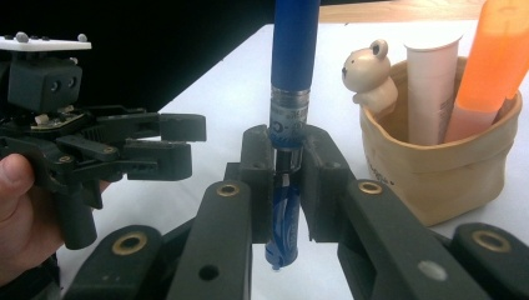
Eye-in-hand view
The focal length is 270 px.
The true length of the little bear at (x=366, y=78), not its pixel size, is 38 mm.
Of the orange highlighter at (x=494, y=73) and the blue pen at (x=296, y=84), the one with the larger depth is the orange highlighter.
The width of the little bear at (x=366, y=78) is 24 mm.
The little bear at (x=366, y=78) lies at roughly 147 mm from the camera.
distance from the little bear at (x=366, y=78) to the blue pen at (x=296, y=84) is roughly 91 mm
